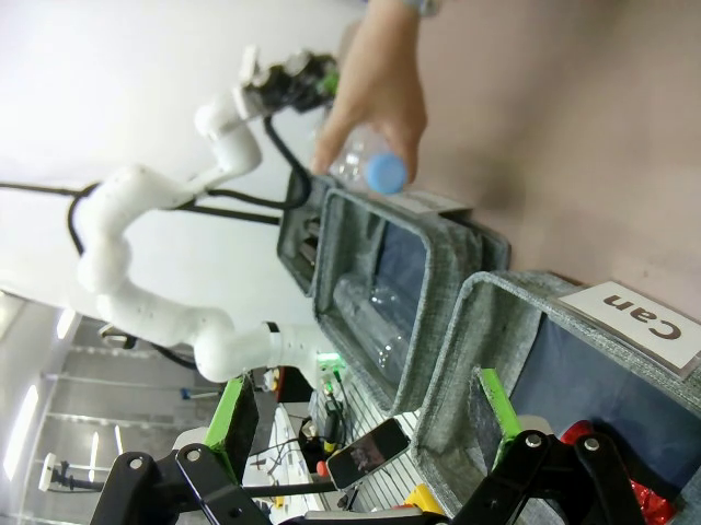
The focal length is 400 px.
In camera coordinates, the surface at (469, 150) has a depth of 472 millimetres.
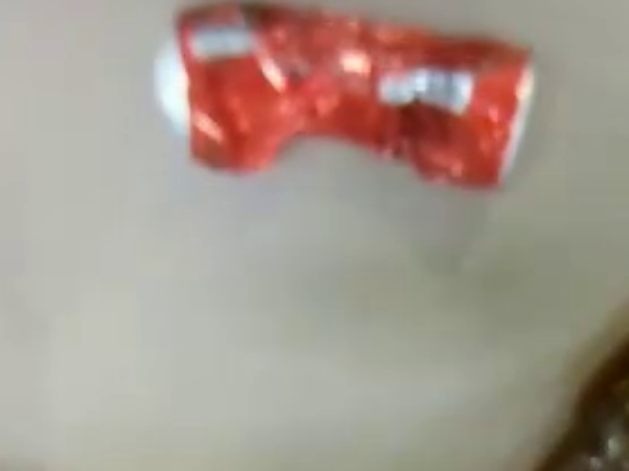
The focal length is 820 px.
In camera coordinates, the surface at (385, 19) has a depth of 308 millimetres.
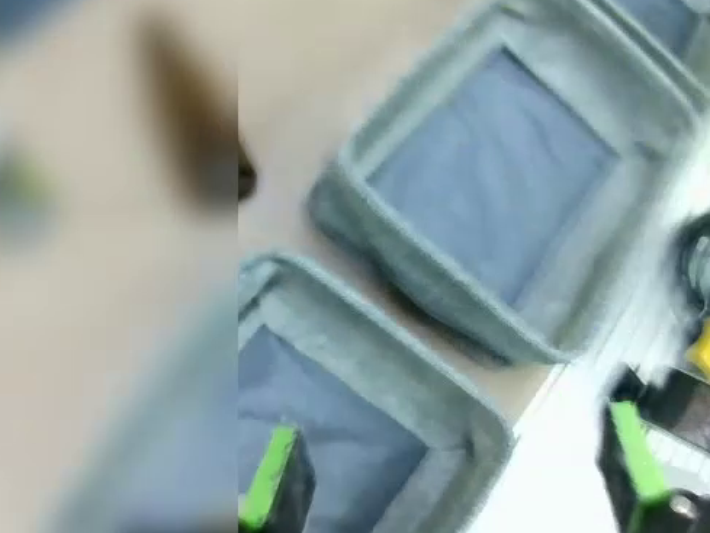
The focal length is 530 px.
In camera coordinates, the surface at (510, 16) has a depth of 449 millimetres.
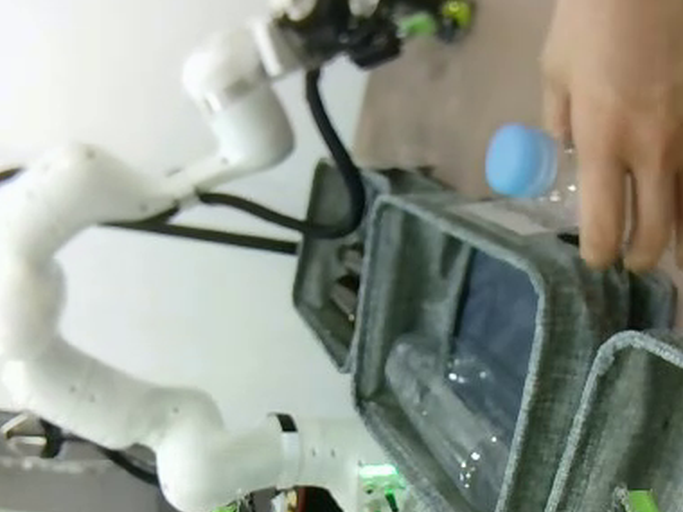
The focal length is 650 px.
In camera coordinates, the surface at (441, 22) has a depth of 720 millimetres.
